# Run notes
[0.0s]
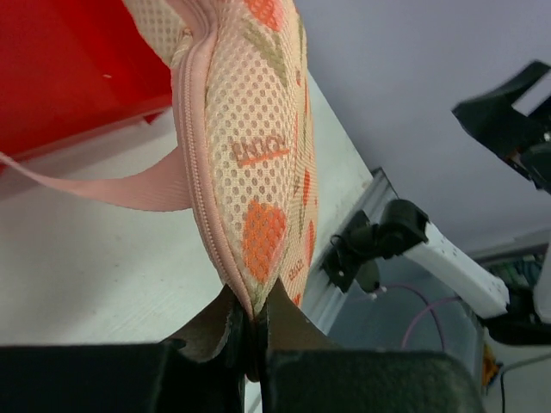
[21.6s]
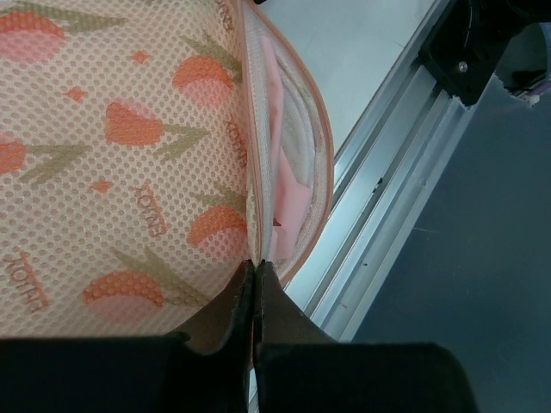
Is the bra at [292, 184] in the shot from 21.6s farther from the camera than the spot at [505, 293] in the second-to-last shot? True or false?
False
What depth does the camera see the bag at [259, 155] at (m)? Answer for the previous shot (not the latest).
0.105 m
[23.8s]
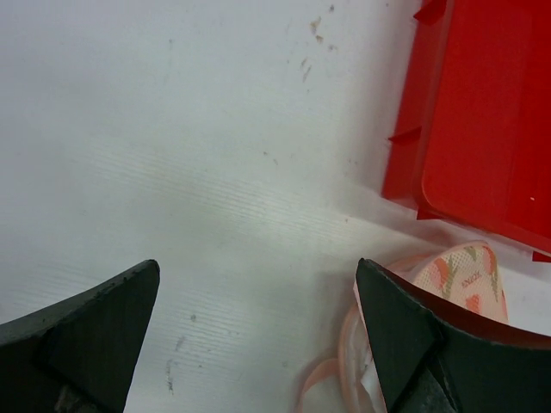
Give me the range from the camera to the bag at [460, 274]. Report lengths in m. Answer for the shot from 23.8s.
0.293 m
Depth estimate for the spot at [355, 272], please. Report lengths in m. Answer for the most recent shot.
0.325 m
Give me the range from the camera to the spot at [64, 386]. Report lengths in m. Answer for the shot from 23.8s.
0.080 m
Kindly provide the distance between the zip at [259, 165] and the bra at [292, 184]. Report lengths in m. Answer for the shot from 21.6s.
0.030 m
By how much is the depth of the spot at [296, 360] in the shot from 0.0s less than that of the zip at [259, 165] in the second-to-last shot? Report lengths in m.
0.118 m
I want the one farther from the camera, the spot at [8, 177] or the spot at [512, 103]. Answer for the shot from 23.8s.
The spot at [512, 103]
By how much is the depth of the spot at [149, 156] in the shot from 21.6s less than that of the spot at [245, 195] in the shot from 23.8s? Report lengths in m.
0.153 m
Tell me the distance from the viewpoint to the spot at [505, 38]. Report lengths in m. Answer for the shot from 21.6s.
0.299 m
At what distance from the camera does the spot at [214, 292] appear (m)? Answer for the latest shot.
0.281 m
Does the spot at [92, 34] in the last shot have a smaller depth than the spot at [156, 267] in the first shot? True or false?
True
